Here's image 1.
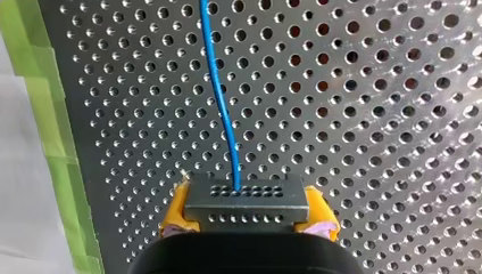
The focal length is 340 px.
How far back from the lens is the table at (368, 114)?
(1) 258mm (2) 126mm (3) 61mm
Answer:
(1) 258mm
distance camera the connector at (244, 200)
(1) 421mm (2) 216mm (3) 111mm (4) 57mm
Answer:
(3) 111mm
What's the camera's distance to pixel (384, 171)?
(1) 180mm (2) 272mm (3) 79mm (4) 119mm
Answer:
(2) 272mm
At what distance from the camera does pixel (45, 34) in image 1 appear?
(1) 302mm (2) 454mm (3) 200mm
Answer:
(1) 302mm
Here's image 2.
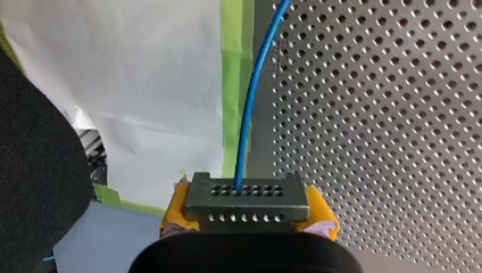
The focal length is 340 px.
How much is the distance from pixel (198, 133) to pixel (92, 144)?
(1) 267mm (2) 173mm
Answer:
(1) 267mm
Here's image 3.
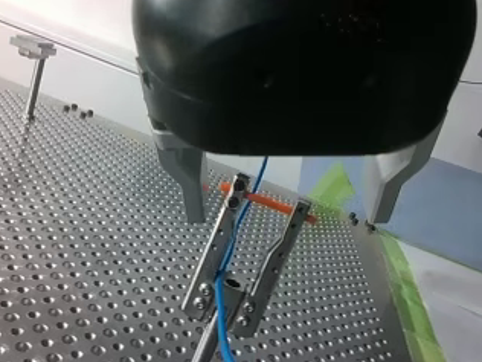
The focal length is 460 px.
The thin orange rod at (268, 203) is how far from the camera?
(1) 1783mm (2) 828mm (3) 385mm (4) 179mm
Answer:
(4) 179mm
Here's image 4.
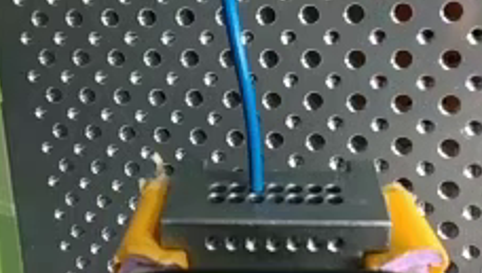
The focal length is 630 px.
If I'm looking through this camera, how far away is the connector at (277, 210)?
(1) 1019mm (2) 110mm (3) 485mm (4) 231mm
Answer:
(2) 110mm
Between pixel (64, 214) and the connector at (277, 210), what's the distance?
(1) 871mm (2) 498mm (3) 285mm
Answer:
(3) 285mm
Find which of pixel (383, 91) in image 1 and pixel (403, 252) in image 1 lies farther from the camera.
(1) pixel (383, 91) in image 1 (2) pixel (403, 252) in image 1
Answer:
(2) pixel (403, 252) in image 1
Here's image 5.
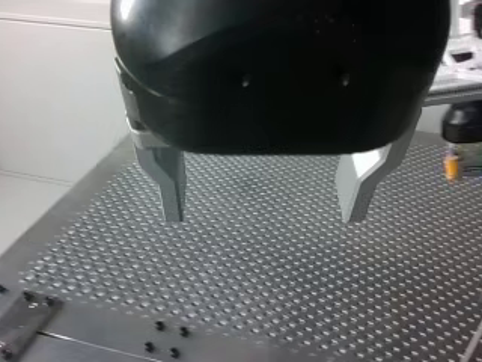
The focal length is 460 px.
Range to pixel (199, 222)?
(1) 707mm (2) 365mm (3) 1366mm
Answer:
(1) 707mm
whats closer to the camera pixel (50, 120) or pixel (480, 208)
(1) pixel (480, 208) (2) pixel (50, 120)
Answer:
(1) pixel (480, 208)
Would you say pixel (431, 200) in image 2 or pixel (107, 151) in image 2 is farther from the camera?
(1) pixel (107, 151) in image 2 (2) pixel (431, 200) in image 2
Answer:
(1) pixel (107, 151) in image 2
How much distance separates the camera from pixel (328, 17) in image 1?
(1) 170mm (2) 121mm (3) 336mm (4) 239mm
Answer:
(4) 239mm
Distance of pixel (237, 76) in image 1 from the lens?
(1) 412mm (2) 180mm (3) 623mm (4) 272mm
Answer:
(4) 272mm
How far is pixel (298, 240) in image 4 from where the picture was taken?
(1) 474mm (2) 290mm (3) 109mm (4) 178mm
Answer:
(3) 109mm
